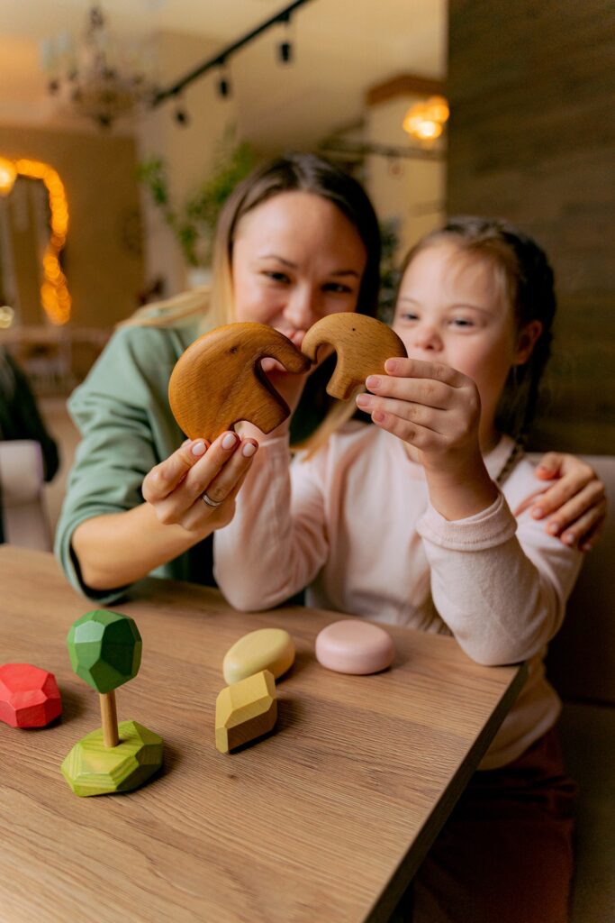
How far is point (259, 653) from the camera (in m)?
0.579
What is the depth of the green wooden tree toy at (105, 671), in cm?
43.6
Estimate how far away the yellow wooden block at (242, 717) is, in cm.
48.8
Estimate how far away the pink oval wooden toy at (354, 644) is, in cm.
59.5
